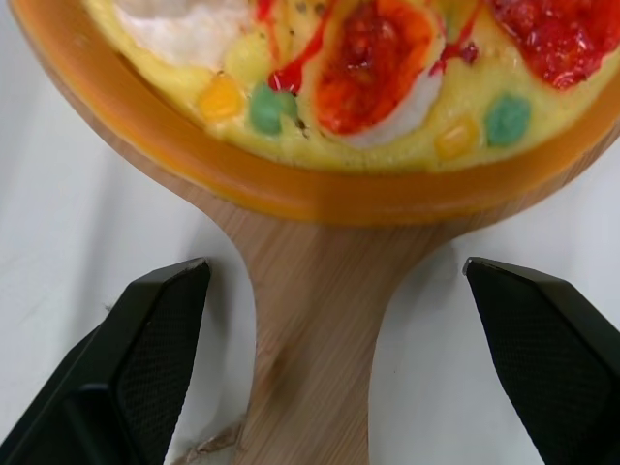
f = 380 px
The surface at (102, 243) is how far from the round wooden peel at (311, 377) in cm? approx. 6.7 cm
How far is the surface at (601, 66) from where the picture was taken in cm? approx. 9.0 cm
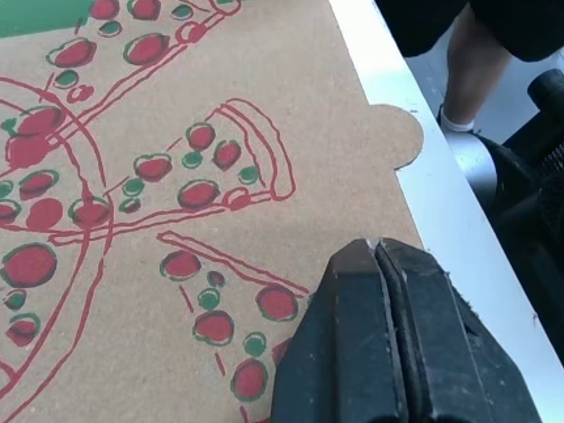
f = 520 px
The lid at (107, 221) is how far from the surface at (537, 136) in cm? approx. 47.0 cm
How far is the lid at (107, 221) from where the picture was taken in cm? approx. 11.8 cm
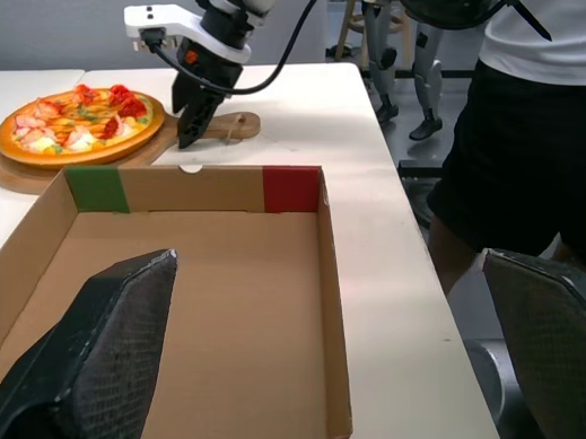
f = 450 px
The person at (545, 86) is how far from the surface at (96, 175) in cm? approx. 57.8 cm
How far is the person at (545, 86) from where the picture was taken in cm? approx. 60.2 cm
